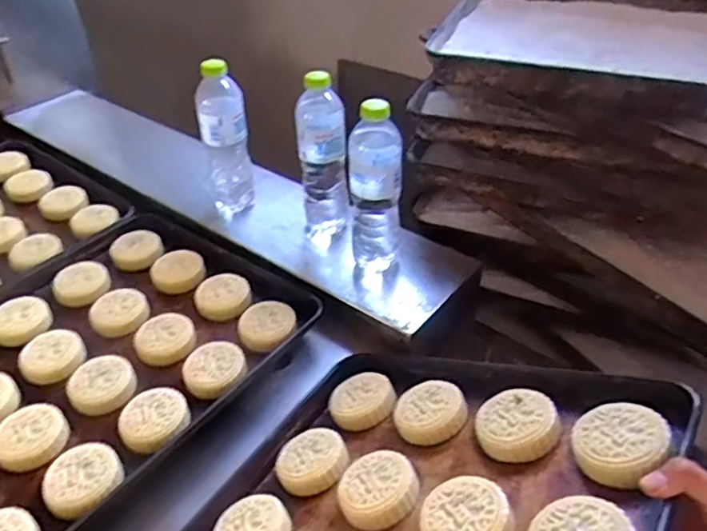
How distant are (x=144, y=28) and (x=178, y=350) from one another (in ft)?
4.911

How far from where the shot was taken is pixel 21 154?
1.080 metres

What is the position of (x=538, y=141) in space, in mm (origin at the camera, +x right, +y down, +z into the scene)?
(244, -164, 779)

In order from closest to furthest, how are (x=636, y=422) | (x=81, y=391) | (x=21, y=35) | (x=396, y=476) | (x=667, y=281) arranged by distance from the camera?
(x=636, y=422), (x=396, y=476), (x=81, y=391), (x=667, y=281), (x=21, y=35)

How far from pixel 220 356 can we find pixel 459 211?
46.8 centimetres

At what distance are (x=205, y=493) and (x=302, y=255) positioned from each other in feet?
1.199

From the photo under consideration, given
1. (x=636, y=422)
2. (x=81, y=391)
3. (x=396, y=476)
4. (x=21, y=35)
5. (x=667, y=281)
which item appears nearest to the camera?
(x=636, y=422)

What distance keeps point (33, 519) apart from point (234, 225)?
1.574 feet

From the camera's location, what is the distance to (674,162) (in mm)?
700

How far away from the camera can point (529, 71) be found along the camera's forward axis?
0.706m

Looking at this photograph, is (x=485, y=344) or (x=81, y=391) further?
(x=485, y=344)

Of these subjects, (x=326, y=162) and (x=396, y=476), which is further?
(x=326, y=162)

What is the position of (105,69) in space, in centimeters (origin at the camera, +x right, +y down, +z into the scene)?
(-83.3, -66.1, 199.2)

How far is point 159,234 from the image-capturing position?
0.914m

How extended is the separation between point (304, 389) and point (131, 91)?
1697 mm

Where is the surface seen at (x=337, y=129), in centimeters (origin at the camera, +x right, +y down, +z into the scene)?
(-2.2, -17.9, 77.8)

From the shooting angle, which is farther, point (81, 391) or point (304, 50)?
point (304, 50)

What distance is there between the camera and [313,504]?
1.868 ft

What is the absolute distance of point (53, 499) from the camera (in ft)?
1.869

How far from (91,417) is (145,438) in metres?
0.096

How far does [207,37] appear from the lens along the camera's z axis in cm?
185.2

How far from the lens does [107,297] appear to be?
2.638 ft

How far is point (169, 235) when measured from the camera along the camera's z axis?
90.7 cm
